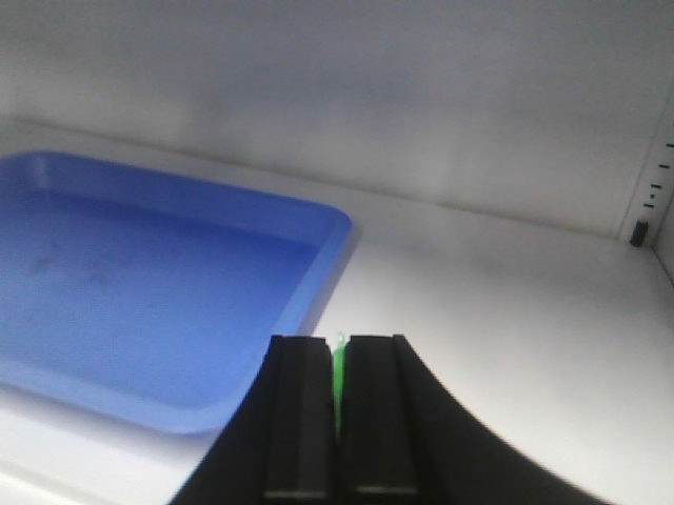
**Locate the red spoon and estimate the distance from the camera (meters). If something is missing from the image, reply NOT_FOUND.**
NOT_FOUND

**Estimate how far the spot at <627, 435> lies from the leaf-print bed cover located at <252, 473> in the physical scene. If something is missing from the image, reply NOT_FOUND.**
NOT_FOUND

